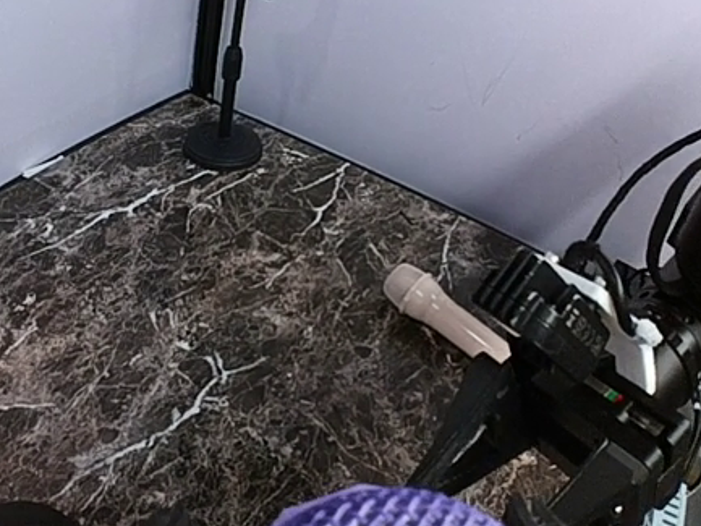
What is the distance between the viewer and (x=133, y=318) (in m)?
0.50

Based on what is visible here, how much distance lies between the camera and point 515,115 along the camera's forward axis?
71.1 cm

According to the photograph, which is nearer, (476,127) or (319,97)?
(476,127)

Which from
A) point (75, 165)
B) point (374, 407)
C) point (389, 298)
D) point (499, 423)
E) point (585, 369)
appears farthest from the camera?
point (75, 165)

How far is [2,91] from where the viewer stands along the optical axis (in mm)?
542

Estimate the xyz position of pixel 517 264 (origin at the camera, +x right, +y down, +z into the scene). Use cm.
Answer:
(5.4, 0.1, 17.5)

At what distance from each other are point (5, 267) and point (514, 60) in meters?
0.65

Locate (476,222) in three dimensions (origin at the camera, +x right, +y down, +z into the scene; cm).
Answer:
(17.2, -5.4, 74.5)

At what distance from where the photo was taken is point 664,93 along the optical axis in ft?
1.96

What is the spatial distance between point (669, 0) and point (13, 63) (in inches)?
30.62

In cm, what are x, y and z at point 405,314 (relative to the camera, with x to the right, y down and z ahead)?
(5.7, 5.4, 57.9)

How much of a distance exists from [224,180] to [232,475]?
1.296ft

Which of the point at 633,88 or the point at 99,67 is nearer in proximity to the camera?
the point at 633,88

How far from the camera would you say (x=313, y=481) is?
0.42 meters

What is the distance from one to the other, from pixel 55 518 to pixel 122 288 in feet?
0.81

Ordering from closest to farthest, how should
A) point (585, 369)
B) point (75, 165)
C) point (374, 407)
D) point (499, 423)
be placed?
point (585, 369)
point (499, 423)
point (374, 407)
point (75, 165)

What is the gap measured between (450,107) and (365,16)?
0.18 m

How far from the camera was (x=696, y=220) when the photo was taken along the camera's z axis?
20.5 centimetres

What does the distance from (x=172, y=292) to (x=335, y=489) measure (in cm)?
25.1

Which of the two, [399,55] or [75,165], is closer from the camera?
[75,165]

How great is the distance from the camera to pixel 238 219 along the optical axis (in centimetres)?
63.7

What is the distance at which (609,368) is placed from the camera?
0.700ft

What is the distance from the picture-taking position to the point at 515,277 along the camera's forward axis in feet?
0.57
